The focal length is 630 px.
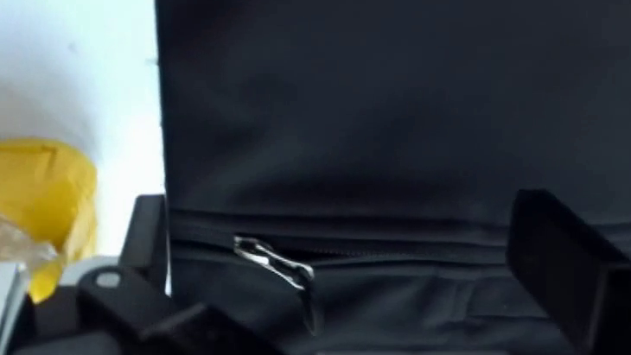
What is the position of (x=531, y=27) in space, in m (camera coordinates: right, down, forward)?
(0.065, -0.046, 0.201)

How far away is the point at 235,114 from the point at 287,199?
35mm

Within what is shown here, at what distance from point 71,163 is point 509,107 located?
0.461ft

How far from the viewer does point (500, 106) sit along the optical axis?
0.211 metres

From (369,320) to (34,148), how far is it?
0.433ft

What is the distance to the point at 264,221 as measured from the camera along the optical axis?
0.715 ft

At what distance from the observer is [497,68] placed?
0.206 m

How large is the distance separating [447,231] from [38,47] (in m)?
0.148

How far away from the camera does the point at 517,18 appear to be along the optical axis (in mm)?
200

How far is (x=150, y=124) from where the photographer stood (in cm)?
20.0

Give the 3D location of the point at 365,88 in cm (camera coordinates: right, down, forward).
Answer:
(1.5, -2.8, 20.4)

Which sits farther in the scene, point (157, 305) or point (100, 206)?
point (100, 206)

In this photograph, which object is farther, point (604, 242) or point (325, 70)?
point (325, 70)

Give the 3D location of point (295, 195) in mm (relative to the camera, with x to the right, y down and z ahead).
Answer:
(-7, 6, 216)

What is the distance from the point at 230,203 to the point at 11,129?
7.6cm

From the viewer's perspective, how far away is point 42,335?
102mm

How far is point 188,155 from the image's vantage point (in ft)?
0.678

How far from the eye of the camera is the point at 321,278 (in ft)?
0.751

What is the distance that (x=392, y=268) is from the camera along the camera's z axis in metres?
0.229

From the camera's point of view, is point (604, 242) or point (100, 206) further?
point (100, 206)

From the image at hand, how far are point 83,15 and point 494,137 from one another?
0.137 metres
